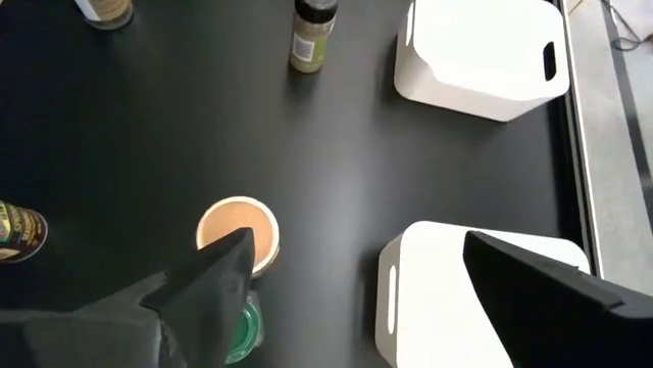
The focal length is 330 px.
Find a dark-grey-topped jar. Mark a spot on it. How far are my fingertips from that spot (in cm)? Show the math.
Where the fingertips would meet: at (365, 242), depth ~ 10.9 cm
Dark-grey-topped jar: at (313, 20), depth ~ 33.8 cm
Forward = object depth - fingertip depth = 33.8 - 10.9 = 22.9 cm
Right of the fingertips ~ -3.0 cm
Down from the fingertips ~ -18.7 cm
Distance = sqrt(forward**2 + right**2 + down**2) = sqrt(22.9**2 + (-3.0)**2 + (-18.7)**2) = 29.7 cm
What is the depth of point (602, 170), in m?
1.675
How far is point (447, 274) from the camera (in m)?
0.356
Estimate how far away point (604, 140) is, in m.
1.743
